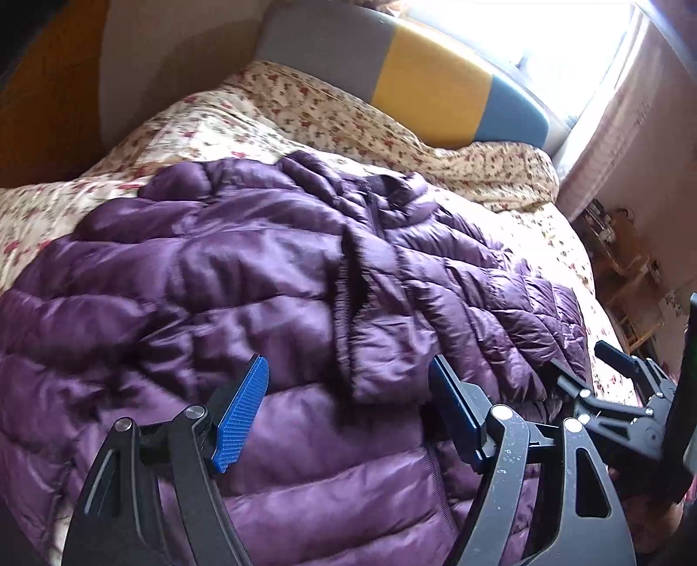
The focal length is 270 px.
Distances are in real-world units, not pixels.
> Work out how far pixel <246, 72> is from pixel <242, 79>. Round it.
3cm
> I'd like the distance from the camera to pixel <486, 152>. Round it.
76cm
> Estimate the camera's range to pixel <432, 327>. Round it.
17cm
